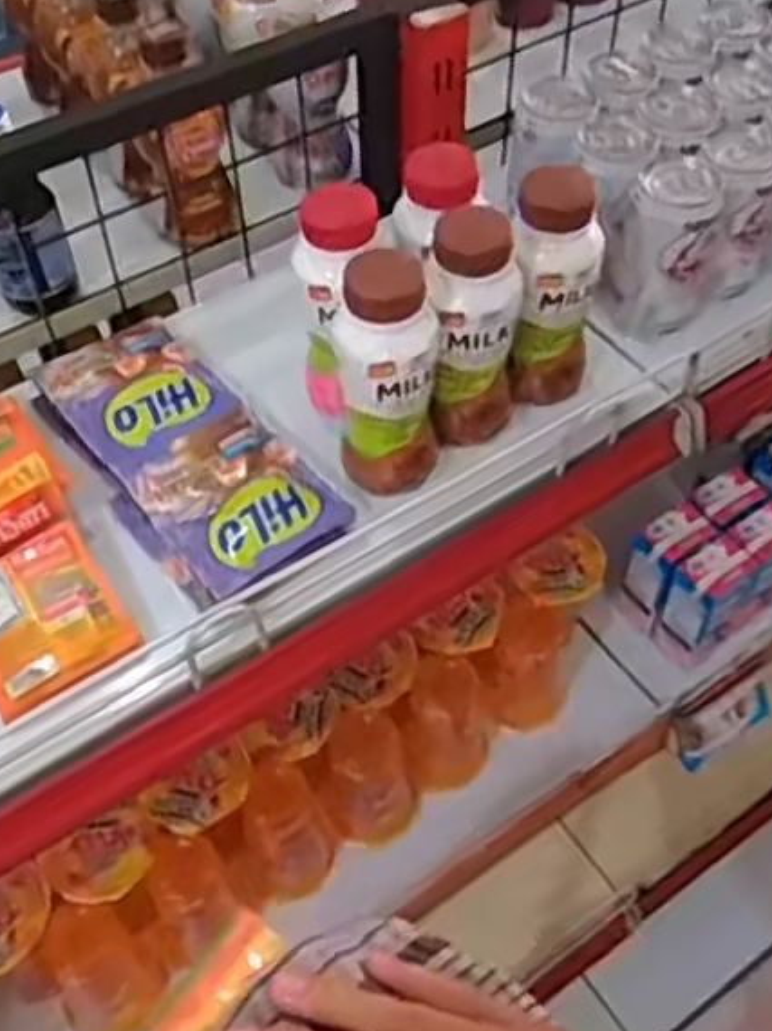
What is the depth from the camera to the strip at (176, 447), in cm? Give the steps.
Edge pixels: (71, 352), (289, 566)
Actual size across the view ≈ 17.5 cm
Size in the image = sqrt((289 - 71)^2 + (566 - 352)^2) = 305 px
Focal length ≈ 1070 px
Distance from the camera = focal length * actual size / size in the image = 1070 * 17.5 / 305 = 61.4 cm
